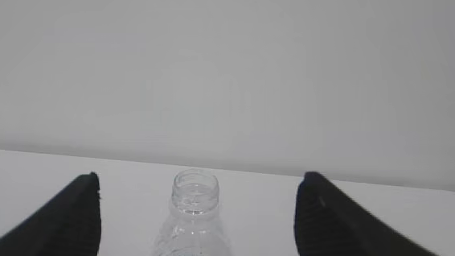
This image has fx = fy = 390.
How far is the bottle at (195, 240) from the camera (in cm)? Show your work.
True size: about 4.8 cm
Edges: (156, 240), (228, 240)
Apparent size = 228 - 156 = 72 px
Depth = focal length * true size / apparent size = 390 * 4.8 / 72 = 26.0 cm
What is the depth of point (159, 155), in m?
0.58
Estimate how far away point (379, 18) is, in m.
0.45
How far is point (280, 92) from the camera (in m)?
0.51
